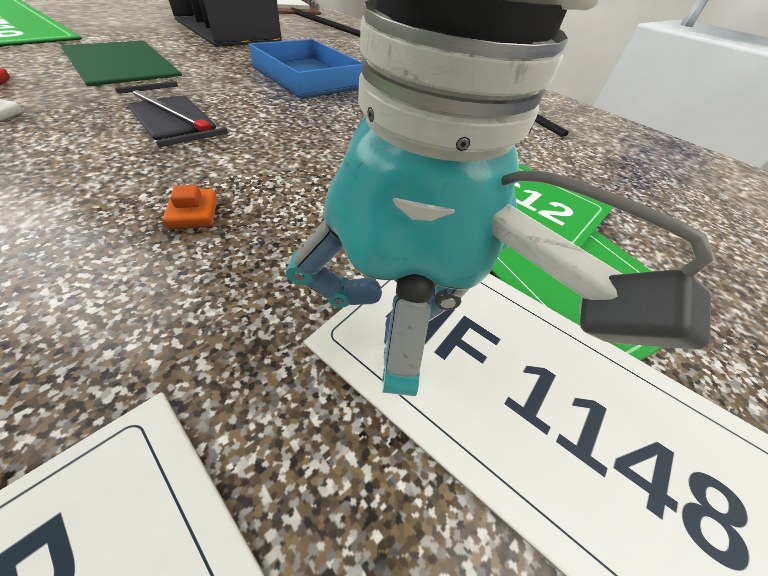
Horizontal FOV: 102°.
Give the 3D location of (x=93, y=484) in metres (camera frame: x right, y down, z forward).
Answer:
(-0.150, 0.101, 0.160)

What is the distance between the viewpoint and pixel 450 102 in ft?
0.266

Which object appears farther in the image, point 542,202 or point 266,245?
point 542,202

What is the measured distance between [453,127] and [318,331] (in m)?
0.178

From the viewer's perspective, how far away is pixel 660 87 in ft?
3.229

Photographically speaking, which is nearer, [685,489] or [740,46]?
[685,489]

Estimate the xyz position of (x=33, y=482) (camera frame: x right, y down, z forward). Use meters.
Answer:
(-0.179, 0.099, 0.158)

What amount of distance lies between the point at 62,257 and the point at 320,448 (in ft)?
0.891

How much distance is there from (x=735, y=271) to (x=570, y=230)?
18.0 centimetres

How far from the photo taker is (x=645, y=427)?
0.668ft

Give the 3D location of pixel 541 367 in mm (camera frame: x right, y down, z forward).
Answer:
(115, 58, 226)

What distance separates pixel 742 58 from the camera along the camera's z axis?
843 millimetres

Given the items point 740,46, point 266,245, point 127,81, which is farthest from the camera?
point 740,46

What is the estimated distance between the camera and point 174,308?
237 mm

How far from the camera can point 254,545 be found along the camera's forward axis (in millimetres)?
153

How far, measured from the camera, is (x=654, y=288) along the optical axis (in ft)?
0.264

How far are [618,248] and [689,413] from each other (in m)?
0.183

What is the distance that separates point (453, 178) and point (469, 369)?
0.159m

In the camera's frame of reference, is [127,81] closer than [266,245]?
No

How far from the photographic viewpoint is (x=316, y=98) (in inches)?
21.34

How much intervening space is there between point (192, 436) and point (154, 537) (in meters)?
0.047

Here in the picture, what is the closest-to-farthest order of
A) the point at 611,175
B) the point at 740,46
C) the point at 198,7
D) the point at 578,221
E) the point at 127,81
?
the point at 578,221
the point at 611,175
the point at 127,81
the point at 198,7
the point at 740,46

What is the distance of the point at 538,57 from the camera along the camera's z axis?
77 mm
